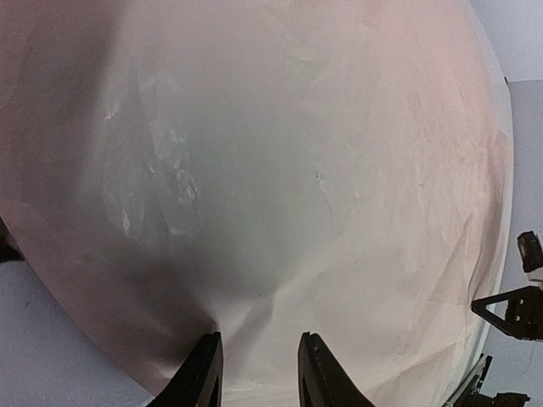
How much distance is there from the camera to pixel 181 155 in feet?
0.288

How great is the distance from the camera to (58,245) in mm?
68

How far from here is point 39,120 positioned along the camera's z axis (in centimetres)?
6.2

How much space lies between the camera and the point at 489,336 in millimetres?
520

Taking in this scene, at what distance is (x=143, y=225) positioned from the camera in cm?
8.3

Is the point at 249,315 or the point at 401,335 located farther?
the point at 401,335

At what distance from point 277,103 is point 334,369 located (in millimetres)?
92

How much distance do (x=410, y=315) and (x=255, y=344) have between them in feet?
0.459

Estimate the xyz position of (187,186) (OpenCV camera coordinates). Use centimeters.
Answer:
(-2.4, -0.4, 9.0)

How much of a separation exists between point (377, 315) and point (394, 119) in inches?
4.66

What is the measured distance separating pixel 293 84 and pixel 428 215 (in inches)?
5.83

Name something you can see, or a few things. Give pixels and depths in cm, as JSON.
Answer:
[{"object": "pink sheet", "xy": [322, 170], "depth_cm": 12.3}]

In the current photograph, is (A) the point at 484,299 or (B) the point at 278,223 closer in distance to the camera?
(B) the point at 278,223

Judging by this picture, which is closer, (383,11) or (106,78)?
(106,78)

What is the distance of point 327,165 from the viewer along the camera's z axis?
12.4 centimetres

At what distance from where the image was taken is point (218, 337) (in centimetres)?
8.8

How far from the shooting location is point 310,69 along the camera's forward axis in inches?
4.49

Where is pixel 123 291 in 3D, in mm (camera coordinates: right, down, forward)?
(-44, 29, 79)
